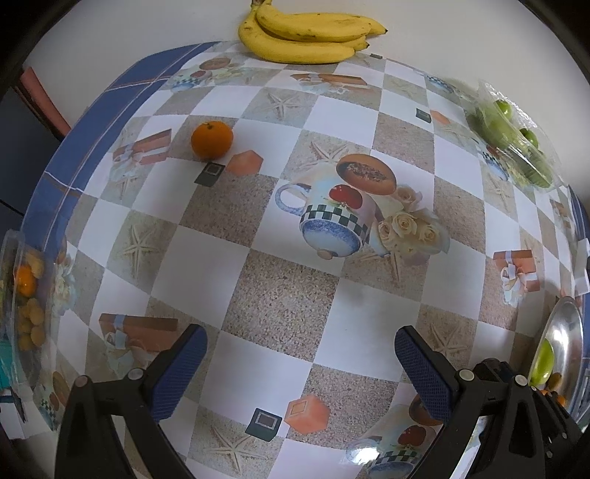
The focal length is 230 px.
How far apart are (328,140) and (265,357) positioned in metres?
0.187

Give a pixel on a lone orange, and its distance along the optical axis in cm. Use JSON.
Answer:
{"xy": [212, 140], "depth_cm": 16.0}

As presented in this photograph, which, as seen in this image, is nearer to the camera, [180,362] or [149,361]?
[180,362]

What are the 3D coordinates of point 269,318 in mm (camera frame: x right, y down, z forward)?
(-20, 40, 149)

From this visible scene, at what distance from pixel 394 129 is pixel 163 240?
0.244 meters

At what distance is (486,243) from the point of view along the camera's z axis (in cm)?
16.3

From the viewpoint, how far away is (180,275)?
0.509ft

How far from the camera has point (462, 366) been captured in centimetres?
13.7

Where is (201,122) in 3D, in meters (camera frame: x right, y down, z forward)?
(-0.104, -0.147, 0.194)

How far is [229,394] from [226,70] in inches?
14.81

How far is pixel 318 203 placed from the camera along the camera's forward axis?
0.169m

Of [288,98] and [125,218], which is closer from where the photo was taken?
[125,218]

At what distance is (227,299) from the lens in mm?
152

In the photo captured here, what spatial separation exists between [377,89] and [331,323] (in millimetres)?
274

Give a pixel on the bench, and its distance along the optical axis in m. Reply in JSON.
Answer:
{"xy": [280, 294], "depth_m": 0.153}

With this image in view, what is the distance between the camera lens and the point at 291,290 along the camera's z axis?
0.154 m

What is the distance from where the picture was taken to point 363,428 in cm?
12.6

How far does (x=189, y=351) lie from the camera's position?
86 millimetres

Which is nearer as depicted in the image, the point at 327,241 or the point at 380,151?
the point at 327,241
